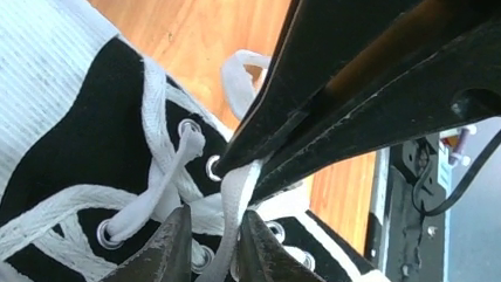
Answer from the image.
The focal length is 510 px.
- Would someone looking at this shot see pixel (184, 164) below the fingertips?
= no
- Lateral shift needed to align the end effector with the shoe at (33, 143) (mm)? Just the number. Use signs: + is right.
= -48
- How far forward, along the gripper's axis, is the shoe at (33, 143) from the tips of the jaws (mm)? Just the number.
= 6
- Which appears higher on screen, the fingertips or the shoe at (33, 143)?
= the shoe at (33, 143)
